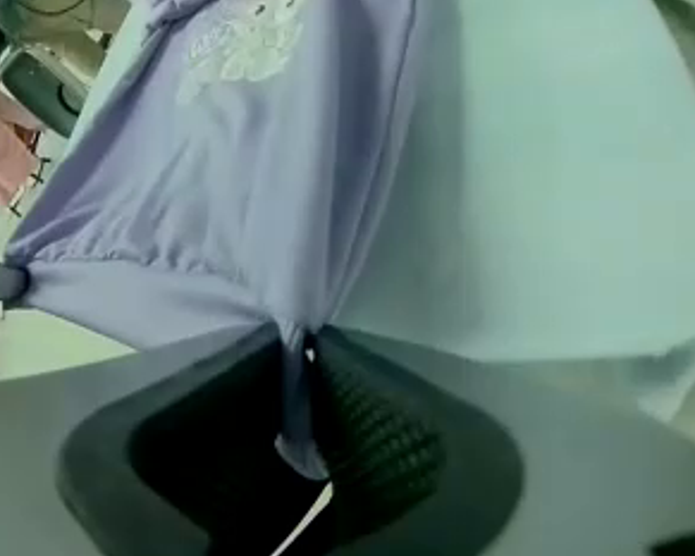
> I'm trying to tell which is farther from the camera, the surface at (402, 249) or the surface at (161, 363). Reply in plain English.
Of the surface at (402, 249) and the surface at (161, 363), the one farther from the camera is the surface at (402, 249).
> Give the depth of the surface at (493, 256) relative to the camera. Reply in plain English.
The surface at (493, 256) sits 15.7 centimeters from the camera.
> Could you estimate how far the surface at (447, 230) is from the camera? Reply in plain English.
Looking through the camera, the surface at (447, 230) is about 16.8 centimeters away.
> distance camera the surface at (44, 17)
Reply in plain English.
The surface at (44, 17) appears at a camera distance of 72.2 centimeters.
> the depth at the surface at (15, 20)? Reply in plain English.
The range from the camera to the surface at (15, 20) is 64.8 centimeters.
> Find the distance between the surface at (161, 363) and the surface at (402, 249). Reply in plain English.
Taking depth into account, the surface at (161, 363) and the surface at (402, 249) are 12.2 centimeters apart.
